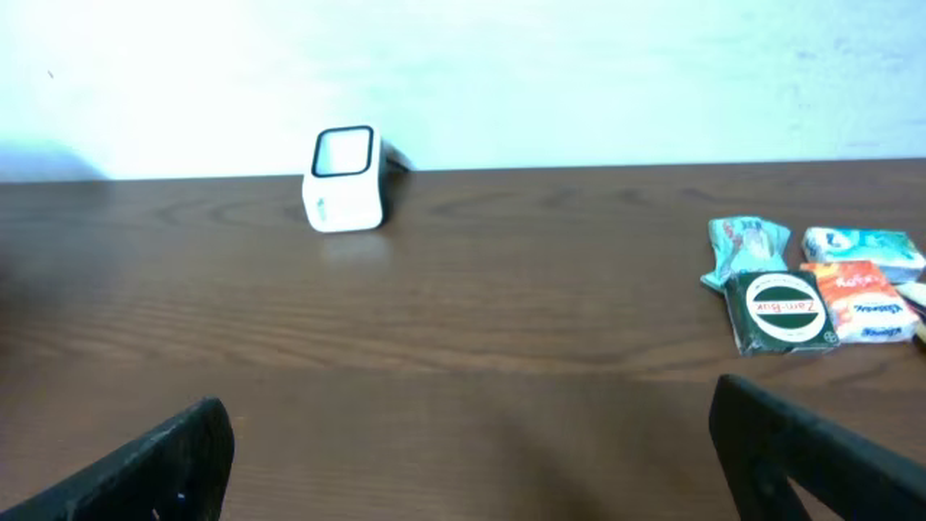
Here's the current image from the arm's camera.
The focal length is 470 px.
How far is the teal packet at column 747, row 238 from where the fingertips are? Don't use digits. forty-three centimetres
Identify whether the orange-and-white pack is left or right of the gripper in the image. right
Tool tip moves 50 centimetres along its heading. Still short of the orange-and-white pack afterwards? no
